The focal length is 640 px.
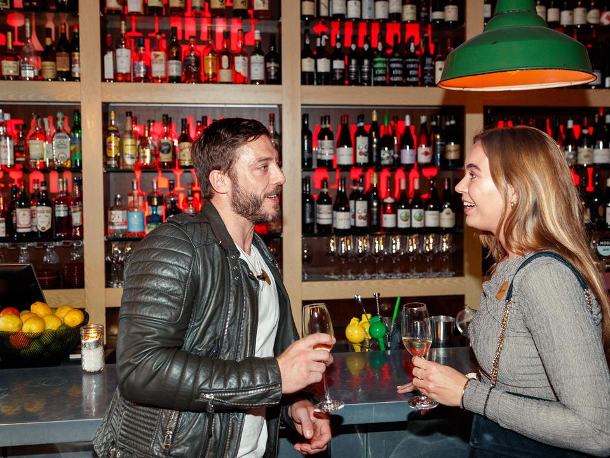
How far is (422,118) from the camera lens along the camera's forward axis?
12.9ft

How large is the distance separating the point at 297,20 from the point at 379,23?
56 centimetres

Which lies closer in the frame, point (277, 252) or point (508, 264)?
point (508, 264)

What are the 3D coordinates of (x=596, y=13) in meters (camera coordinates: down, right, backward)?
(-1.30, 1.75, -3.78)

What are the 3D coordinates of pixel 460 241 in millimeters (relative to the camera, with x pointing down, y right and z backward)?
(76, 953, -3901)

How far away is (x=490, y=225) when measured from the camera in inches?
56.4

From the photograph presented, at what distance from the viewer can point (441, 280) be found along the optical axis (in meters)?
3.76

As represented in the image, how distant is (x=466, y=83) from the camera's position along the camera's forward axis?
7.37 feet

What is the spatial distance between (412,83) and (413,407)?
2537mm

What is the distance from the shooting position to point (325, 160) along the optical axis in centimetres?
384

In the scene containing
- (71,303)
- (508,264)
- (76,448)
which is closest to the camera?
(508,264)

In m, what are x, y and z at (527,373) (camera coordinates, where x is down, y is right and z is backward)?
(0.29, 0.44, -1.25)

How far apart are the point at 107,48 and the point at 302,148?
4.06 feet

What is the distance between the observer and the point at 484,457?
1.33 meters

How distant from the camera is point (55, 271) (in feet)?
12.2

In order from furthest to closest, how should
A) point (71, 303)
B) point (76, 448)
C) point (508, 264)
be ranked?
point (71, 303), point (76, 448), point (508, 264)

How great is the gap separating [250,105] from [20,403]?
2349 mm

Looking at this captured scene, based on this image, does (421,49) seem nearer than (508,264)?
No

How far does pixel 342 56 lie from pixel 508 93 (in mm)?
996

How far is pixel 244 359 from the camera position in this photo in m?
1.43

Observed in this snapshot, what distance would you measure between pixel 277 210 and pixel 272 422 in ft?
1.83

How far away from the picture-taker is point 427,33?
3929 millimetres
